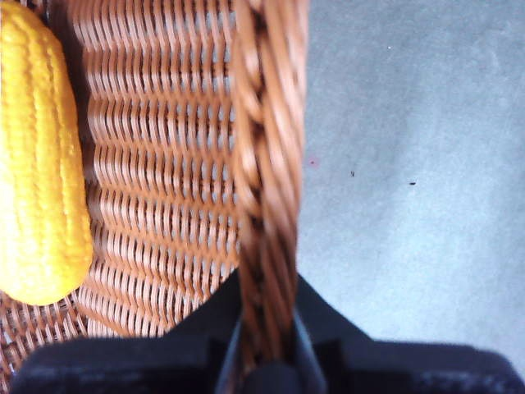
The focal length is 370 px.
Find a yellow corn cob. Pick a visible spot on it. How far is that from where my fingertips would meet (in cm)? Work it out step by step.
Where the fingertips would meet: pixel (268, 267), depth ≈ 13.4 cm
Yellow corn cob: pixel (46, 252), depth ≈ 18.5 cm
Forward = object depth - fingertip depth = 18.5 - 13.4 = 5.1 cm
Right of the fingertips ≈ -11.1 cm
Down from the fingertips ≈ 0.2 cm
Distance = sqrt(forward^2 + right^2 + down^2) = sqrt(5.1^2 + (-11.1)^2 + 0.2^2) = 12.2 cm
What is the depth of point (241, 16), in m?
0.083
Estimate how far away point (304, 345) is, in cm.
7.7
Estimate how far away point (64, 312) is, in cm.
23.2
